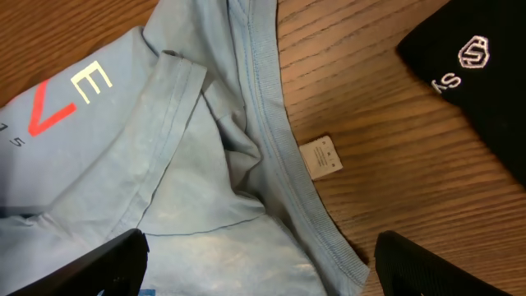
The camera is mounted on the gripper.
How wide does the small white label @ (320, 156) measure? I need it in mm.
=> 24mm
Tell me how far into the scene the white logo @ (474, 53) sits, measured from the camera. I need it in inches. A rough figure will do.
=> 6in
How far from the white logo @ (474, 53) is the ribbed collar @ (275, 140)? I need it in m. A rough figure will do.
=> 0.13m
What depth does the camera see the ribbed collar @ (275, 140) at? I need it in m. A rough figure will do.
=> 0.20m
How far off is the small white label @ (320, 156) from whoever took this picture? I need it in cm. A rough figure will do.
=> 20cm
